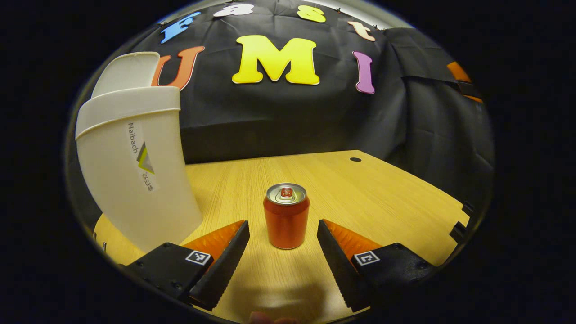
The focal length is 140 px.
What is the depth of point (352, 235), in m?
0.104
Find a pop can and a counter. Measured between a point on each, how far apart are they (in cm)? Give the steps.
Pop can: at (286, 216), depth ≈ 16.0 cm
Counter: at (373, 188), depth ≈ 35.1 cm
Difference in the image plane ≈ 24.3 cm
Depth difference = 35.1 - 16.0 = 19.1 cm
Distance = √(difference in the image plane² + depth difference²) = √(24.3² + 19.1²) = 30.9 cm
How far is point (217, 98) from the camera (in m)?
0.420
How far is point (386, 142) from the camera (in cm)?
69.0
